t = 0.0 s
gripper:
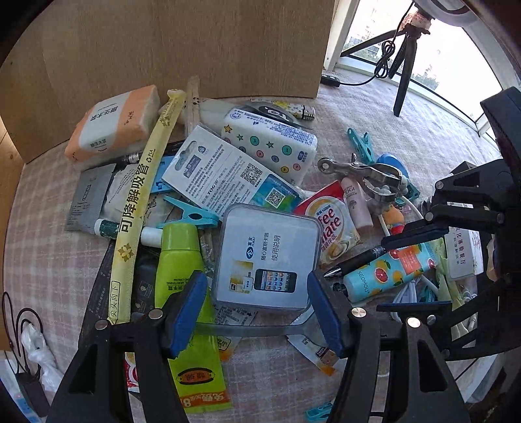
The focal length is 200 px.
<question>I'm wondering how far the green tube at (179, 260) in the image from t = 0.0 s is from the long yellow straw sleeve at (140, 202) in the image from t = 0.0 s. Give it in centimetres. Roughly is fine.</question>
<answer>6</answer>
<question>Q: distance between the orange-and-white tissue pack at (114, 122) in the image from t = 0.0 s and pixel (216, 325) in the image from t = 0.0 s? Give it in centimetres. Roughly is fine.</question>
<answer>20</answer>
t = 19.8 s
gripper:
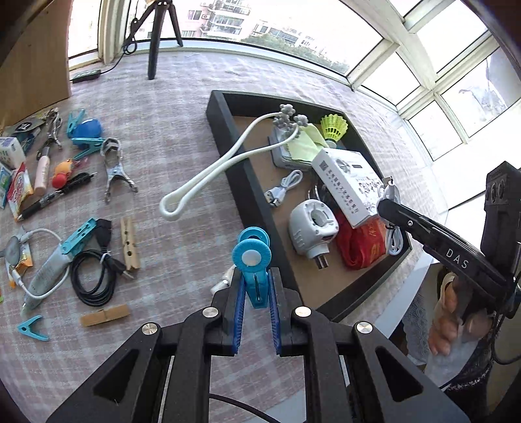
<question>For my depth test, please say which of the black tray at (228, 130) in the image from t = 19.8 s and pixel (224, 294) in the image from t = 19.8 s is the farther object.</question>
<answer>black tray at (228, 130) in the image from t = 19.8 s</answer>
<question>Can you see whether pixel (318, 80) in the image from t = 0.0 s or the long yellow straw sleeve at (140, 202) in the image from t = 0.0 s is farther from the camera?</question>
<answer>pixel (318, 80) in the image from t = 0.0 s</answer>
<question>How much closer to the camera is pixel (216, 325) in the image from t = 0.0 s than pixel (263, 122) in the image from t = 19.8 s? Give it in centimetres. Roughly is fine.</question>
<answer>20</answer>
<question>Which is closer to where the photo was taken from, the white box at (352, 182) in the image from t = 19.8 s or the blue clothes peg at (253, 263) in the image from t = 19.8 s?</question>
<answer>blue clothes peg</answer>
